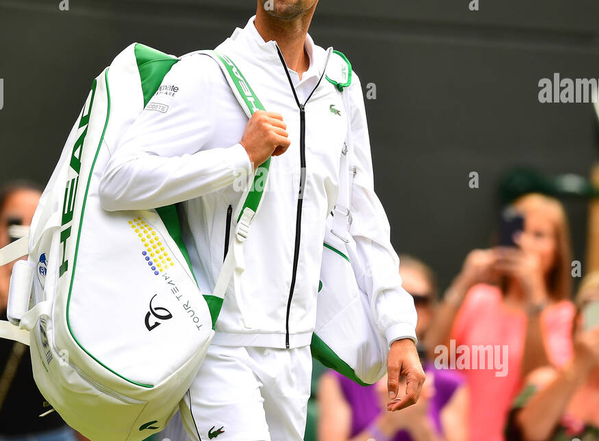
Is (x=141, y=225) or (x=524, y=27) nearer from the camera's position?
(x=141, y=225)

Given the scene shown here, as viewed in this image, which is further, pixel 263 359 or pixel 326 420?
pixel 326 420

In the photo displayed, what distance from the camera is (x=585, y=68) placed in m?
12.9

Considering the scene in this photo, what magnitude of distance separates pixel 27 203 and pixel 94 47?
1450 mm

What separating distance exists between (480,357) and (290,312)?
6.05 meters

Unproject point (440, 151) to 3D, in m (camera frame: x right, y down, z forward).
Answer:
(0.77, -0.38, 12.62)

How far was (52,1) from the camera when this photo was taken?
1214 cm

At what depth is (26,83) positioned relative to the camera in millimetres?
12082

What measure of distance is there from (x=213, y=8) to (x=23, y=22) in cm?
102

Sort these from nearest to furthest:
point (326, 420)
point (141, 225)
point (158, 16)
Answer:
point (141, 225) < point (326, 420) < point (158, 16)

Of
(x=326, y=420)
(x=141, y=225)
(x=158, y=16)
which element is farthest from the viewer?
(x=158, y=16)

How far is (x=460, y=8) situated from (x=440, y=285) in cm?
154

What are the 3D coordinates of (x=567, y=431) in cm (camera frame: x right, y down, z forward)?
(126, 99, 1083)

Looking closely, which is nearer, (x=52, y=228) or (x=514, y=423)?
(x=52, y=228)

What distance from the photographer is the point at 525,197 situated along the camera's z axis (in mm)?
12540

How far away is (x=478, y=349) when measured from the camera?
11.3m

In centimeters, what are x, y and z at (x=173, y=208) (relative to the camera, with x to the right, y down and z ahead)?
(-29, -3, 525)

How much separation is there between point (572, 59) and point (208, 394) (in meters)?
8.12

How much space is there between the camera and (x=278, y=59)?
17.9 ft

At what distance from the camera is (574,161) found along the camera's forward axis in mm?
12817

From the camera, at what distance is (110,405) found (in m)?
4.82

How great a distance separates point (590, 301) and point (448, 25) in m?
1.86

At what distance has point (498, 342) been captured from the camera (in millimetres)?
11422
